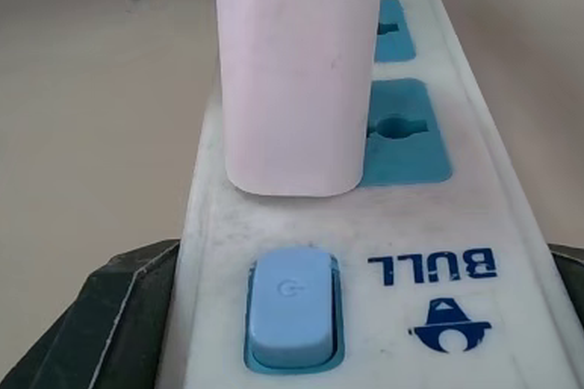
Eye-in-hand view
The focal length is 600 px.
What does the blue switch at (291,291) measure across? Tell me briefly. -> I'd put it at 0.011 metres.
